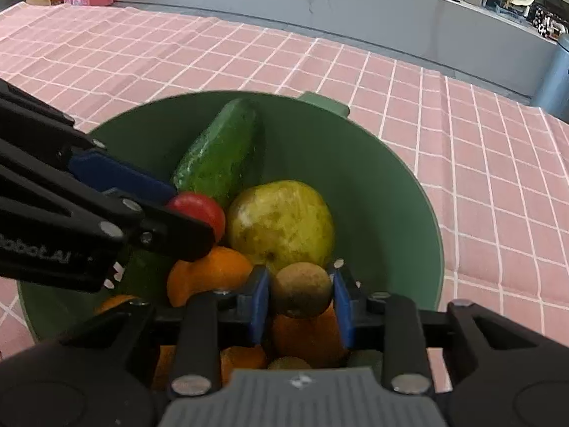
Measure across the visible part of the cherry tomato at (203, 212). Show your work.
Actual span ~ 2.7 cm
Edge pixels: (177, 194), (224, 227)
Span in pixels = sqrt((224 - 177)**2 + (227 - 194)**2) = 57 px
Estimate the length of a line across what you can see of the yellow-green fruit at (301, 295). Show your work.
Actual span ~ 2.2 cm
Edge pixels: (301, 262), (301, 318)
Span in pixels = 318 - 262 = 56 px
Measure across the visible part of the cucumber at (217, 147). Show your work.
Actual span ~ 3.3 cm
Edge pixels: (197, 138), (250, 163)
Span in pixels = sqrt((250 - 197)**2 + (163 - 138)**2) = 59 px
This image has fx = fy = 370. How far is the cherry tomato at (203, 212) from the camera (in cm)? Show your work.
Depth = focal length * actual span / span in pixels = 370 * 2.7 / 57 = 17.5 cm
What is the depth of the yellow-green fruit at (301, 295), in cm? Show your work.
Depth = focal length * actual span / span in pixels = 370 * 2.2 / 56 = 14.5 cm
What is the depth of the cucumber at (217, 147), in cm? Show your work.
Depth = focal length * actual span / span in pixels = 370 * 3.3 / 59 = 20.7 cm
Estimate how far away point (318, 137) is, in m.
0.222
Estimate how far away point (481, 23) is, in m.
1.334
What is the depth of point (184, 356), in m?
0.068
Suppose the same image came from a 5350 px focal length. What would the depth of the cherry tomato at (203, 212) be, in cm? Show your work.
Depth = focal length * actual span / span in pixels = 5350 * 2.7 / 57 = 253.4 cm
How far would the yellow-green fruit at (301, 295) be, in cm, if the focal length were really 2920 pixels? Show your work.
Depth = focal length * actual span / span in pixels = 2920 * 2.2 / 56 = 114.7 cm
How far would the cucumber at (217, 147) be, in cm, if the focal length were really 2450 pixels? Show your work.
Depth = focal length * actual span / span in pixels = 2450 * 3.3 / 59 = 137.0 cm
